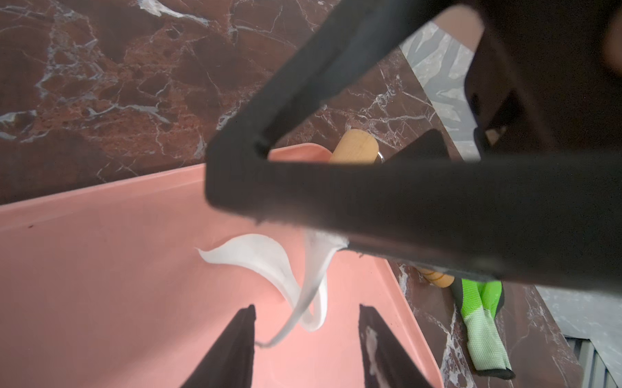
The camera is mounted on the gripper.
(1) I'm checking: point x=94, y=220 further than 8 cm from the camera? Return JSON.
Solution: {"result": true}
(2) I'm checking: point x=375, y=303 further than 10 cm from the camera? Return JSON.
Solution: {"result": true}
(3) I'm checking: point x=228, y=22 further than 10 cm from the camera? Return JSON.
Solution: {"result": true}
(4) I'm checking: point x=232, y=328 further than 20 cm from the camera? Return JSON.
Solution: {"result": false}
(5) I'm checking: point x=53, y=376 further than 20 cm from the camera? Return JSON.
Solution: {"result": false}
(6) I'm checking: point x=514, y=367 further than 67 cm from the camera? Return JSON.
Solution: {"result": false}
